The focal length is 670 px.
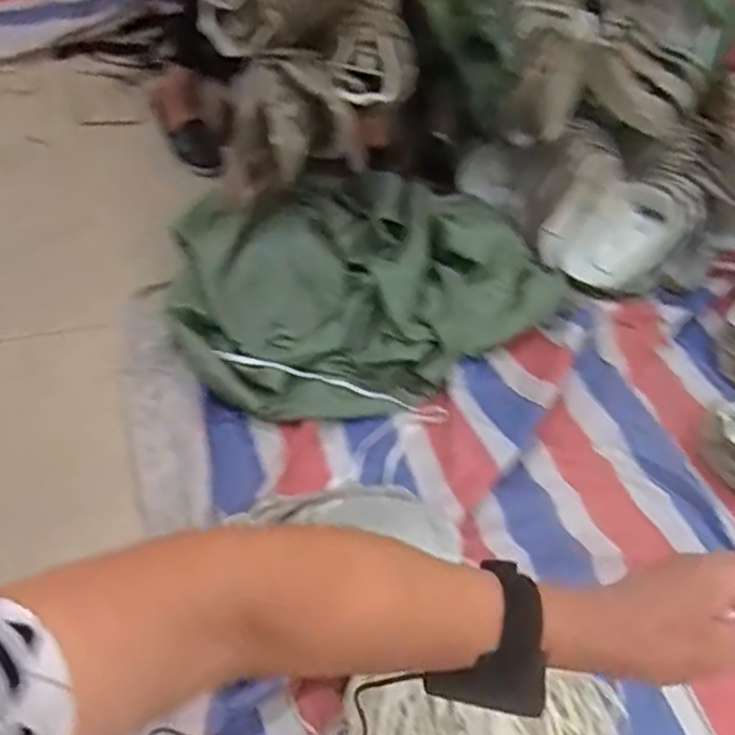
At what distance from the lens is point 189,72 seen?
1274 mm

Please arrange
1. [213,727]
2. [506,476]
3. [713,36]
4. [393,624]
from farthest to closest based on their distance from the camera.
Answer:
[713,36], [506,476], [213,727], [393,624]

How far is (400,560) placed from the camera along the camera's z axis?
1.095 ft

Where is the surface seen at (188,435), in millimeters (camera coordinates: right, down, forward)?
(-269, 102, 1004)

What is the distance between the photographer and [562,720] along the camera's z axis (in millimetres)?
673

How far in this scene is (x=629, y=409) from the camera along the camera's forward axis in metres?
1.047

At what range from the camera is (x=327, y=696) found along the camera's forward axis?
2.605 feet

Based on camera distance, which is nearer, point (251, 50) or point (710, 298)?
point (251, 50)

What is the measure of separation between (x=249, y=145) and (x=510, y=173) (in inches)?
20.93

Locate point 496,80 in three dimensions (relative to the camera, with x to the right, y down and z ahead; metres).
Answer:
(0.239, -0.531, 1.235)

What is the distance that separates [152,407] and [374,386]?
33.3cm

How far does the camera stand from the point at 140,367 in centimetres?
102.2

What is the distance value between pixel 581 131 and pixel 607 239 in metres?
0.222

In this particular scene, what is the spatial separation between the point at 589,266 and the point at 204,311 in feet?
2.247

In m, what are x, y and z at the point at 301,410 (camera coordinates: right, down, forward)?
(-0.099, 0.065, 1.003)

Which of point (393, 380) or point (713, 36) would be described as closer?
point (393, 380)

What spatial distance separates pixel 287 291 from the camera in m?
1.038

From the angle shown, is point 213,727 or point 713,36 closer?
point 213,727

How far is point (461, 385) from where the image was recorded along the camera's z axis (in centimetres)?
105.4

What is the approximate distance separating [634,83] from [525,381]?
1.834 ft

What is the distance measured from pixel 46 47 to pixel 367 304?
1.153 m

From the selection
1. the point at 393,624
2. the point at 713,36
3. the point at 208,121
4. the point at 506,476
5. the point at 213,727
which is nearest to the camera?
the point at 393,624

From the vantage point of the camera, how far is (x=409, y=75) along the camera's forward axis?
1.067 meters
